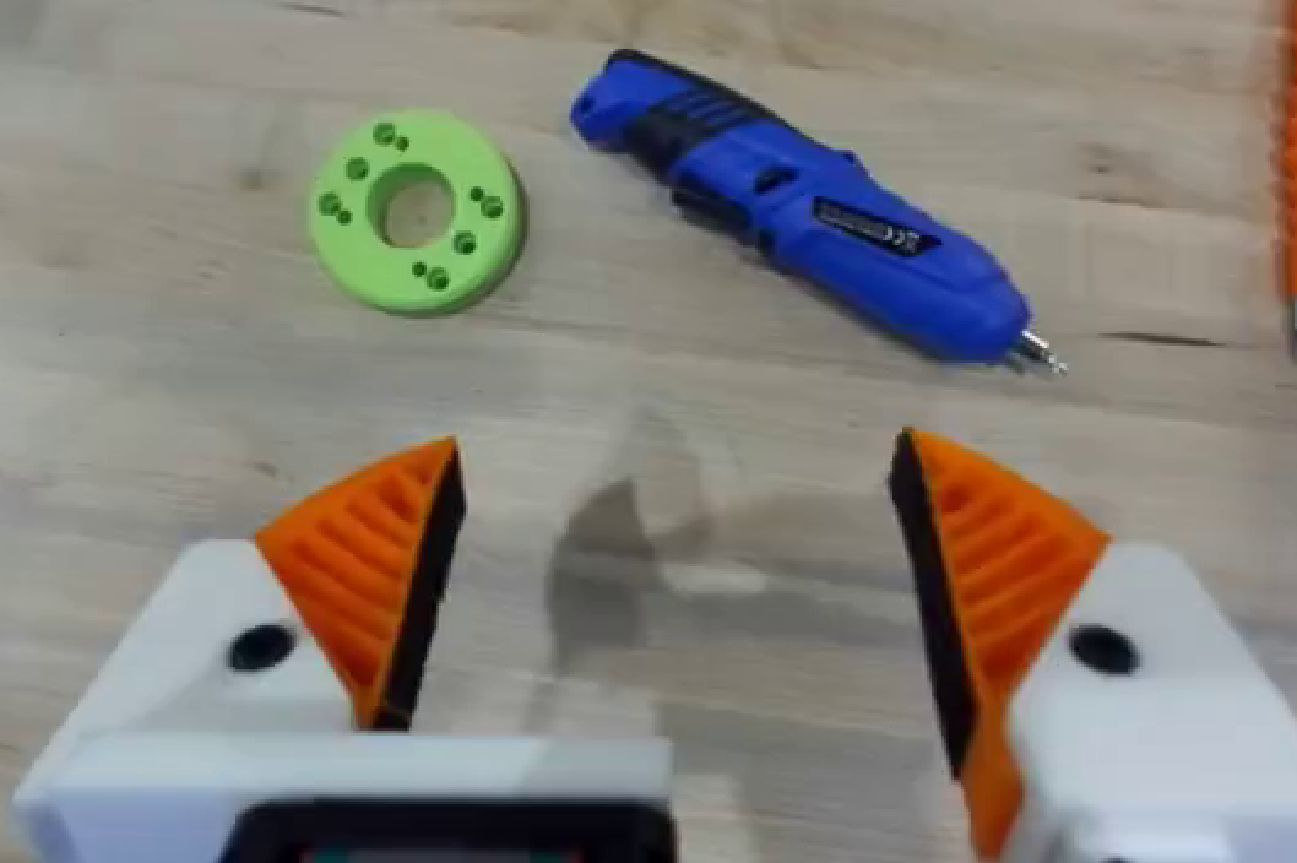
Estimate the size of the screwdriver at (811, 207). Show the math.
Real size ≈ 22.2 cm
Edge pixels: (590, 83), (1045, 340)
Size in the image = √((1045 − 590)² + (340 − 83)²) = 523 px
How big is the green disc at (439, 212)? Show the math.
Real size ≈ 9.1 cm
Edge pixels: (310, 212), (523, 212)
Size in the image = 523 − 310 = 213 px
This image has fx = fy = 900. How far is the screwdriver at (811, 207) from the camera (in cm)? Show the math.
Depth = focal length × real size / size in the image = 900 × 22.2 / 523 = 38.2 cm
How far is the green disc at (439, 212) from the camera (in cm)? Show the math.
Depth = focal length × real size / size in the image = 900 × 9.1 / 213 = 38.5 cm
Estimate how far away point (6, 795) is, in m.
0.371
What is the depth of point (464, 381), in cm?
39.0
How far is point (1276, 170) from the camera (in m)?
0.394
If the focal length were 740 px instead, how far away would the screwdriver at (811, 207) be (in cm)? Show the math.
Depth = focal length × real size / size in the image = 740 × 22.2 / 523 = 31.4 cm
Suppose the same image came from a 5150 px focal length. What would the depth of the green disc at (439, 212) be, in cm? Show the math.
Depth = focal length × real size / size in the image = 5150 × 9.1 / 213 = 220.0 cm
